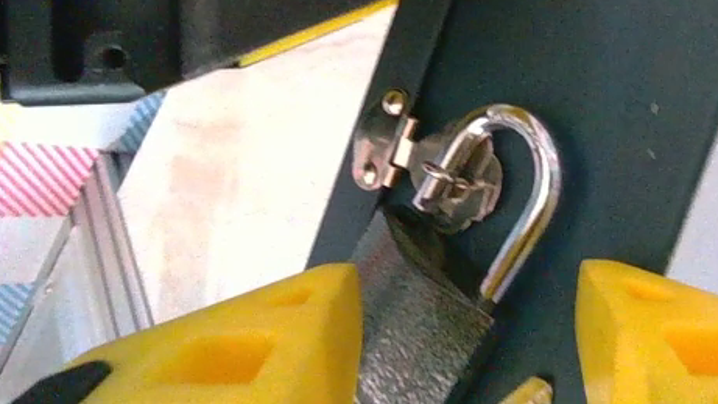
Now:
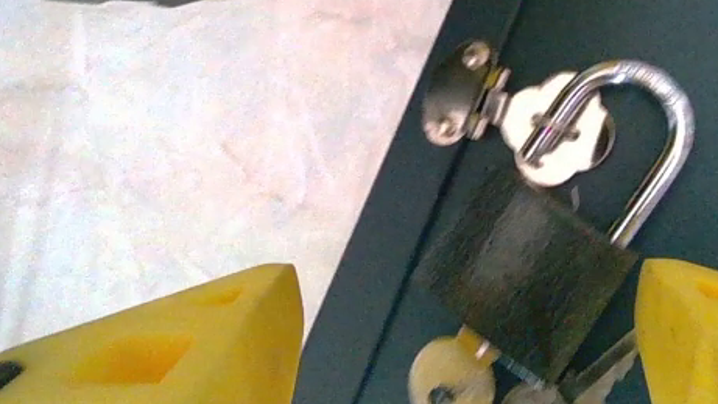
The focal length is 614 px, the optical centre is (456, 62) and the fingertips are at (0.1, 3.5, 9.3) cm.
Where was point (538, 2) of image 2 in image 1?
[453, 49]
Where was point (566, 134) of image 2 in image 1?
[458, 182]
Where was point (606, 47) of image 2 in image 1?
[511, 88]
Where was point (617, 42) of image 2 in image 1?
[521, 83]
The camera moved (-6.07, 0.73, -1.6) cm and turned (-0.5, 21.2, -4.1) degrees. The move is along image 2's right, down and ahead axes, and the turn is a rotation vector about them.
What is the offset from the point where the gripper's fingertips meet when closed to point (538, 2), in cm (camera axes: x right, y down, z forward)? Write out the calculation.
Match in image 1: (453, 49)
Lens distortion: small
With the camera's turn undone = (453, 49) rotated by (0.5, -21.2, 4.1) degrees = (216, 34)
Disparity in x = 216 − 538 = -322 px
Pixels from centre = 216 − 456 = -240 px
Depth = (focal length × move right − pixels from centre × move ahead) ÷ disparity = (614 × (-6.07) − (-240) × (-1.6)) ÷ (-322) = (-3726.98 − 384) ÷ (-322) = -4110.98 ÷ (-322) = 12.8 cm
Right of the camera = (x − centre x) × depth ÷ focal length = (538 − 456) × 12.8 ÷ 614 = 1.7 cm
Down from the camera = (y − centre y) × depth ÷ focal length = (2 − 62) × 12.8 ÷ 614 = -1.3 cm
From the fingertips = (right, down, depth) − fingertips = (1.7, -1.3, 12.8) − (0.1, 3.5, 9.3) = (1.6, -4.8, 3.5) cm
Between the fingers? no
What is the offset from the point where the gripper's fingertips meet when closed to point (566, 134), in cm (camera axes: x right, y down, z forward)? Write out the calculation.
Match in image 1: (458, 182)
Lens distortion: small
With the camera's turn undone = (458, 182) rotated by (0.5, -21.2, 4.1) degrees = (211, 176)
Disparity in x = 211 − 566 = -355 px
Pixels from centre = 211 − 456 = -245 px
Depth = (focal length × move right − pixels from centre × move ahead) ÷ disparity = (614 × (-6.07) − (-245) × (-1.6)) ÷ (-355) = (-3726.98 − 392) ÷ (-355) = -4118.98 ÷ (-355) = 11.6 cm
Right of the camera = (x − centre x) × depth ÷ focal length = (566 − 456) × 11.6 ÷ 614 = 2.1 cm
Down from the camera = (y − centre y) × depth ÷ focal length = (134 − 62) × 11.6 ÷ 614 = 1.4 cm
From the fingertips = (right, down, depth) − fingertips = (2.1, 1.4, 11.6) − (0.1, 3.5, 9.3) = (2.0, -2.1, 2.3) cm
Between the fingers? no
